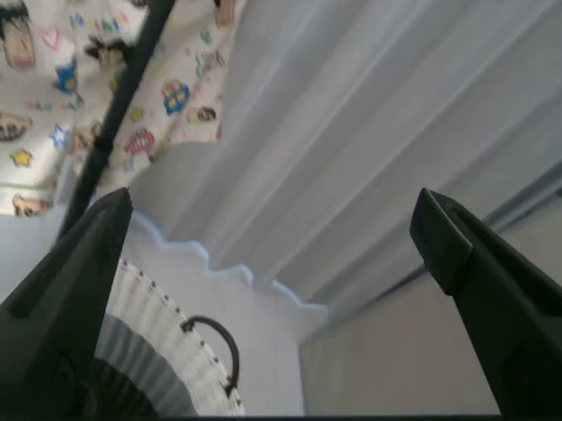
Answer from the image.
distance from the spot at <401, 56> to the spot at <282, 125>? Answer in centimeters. 36.5 cm
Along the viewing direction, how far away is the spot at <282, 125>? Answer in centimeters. The spot at <282, 125> sits about 114.8 cm away.
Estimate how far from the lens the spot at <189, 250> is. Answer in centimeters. I'd estimate 141.4 cm.
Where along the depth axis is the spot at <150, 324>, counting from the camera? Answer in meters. Roughly 0.751 m.
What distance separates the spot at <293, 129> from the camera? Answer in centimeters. The depth is 115.0 cm.
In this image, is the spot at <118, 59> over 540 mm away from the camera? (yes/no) no
